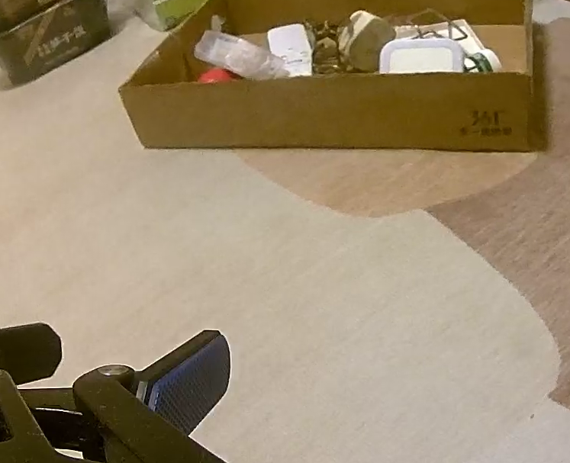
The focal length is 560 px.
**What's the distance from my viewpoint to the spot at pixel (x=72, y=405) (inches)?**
3.5in

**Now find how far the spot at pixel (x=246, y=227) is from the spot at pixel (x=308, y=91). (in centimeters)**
10.5cm

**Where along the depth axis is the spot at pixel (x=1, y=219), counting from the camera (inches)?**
19.3in

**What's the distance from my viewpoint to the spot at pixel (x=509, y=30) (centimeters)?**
50.2cm

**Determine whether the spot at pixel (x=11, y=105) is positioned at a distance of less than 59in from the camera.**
yes

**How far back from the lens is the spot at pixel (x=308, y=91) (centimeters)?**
39.8cm

